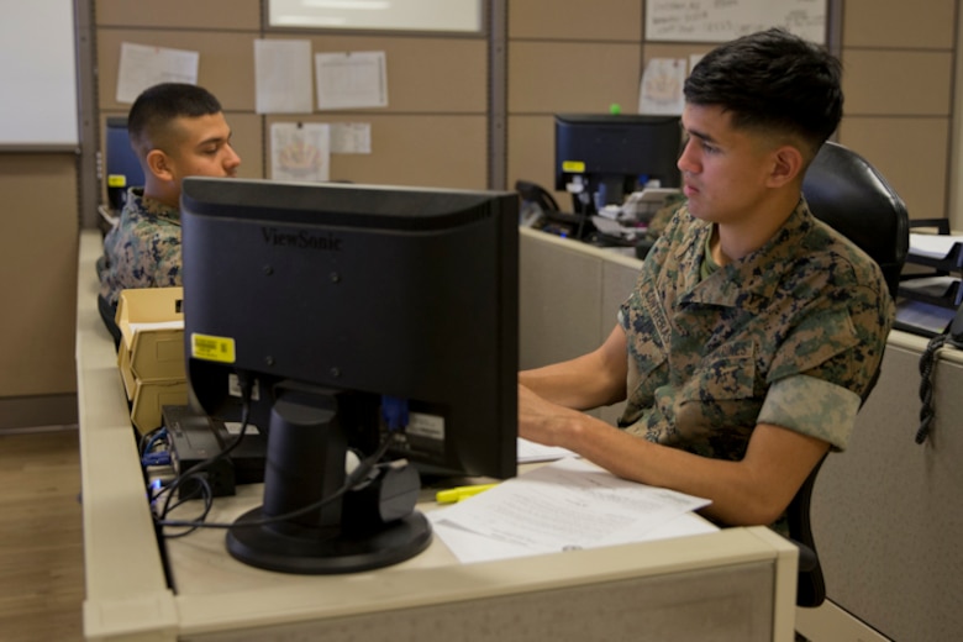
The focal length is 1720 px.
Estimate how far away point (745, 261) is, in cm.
200.4
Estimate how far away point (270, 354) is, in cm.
172.2
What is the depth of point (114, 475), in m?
1.900
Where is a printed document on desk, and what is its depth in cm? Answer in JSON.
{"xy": [563, 515], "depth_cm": 179.1}
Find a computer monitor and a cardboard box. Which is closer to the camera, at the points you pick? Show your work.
Computer monitor: pixel (352, 352), depth ≈ 166.3 cm
Cardboard box: pixel (152, 352), depth ≈ 211.6 cm
Compare the depths: 166.3 < 211.6
Closer to the camera: computer monitor
